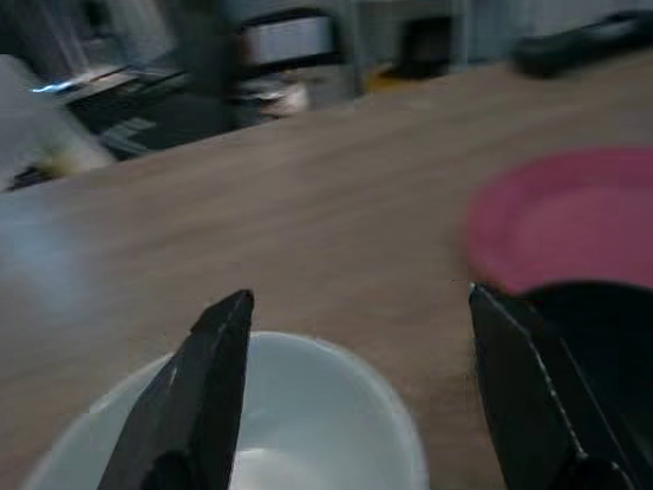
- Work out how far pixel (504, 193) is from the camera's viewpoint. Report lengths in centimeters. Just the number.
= 35.6
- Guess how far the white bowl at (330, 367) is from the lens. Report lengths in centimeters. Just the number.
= 21.6
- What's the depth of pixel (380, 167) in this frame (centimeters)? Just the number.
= 47.0
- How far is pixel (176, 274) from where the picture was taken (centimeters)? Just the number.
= 36.7
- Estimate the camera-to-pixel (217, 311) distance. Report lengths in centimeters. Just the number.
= 9.7
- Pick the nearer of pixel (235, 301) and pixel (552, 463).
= pixel (552, 463)
